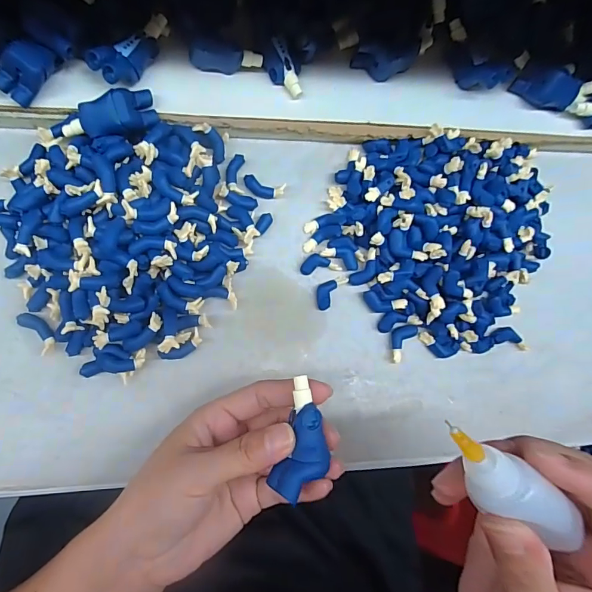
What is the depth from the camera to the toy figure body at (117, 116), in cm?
24.3
